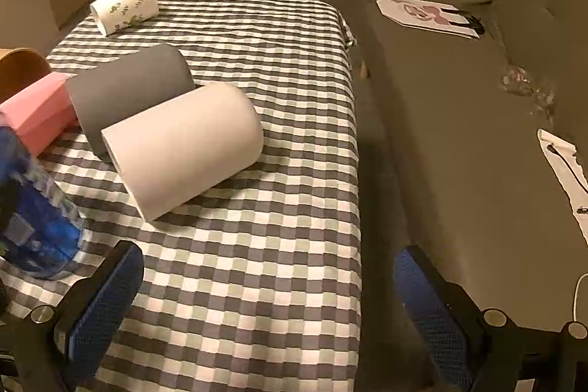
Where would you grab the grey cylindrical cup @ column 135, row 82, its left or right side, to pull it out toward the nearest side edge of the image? Left
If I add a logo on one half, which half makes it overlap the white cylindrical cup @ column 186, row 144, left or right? Left
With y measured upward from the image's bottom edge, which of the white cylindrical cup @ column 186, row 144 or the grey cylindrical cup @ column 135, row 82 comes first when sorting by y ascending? The white cylindrical cup
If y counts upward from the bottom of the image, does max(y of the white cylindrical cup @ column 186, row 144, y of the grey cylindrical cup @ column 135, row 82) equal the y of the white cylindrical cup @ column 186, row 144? No
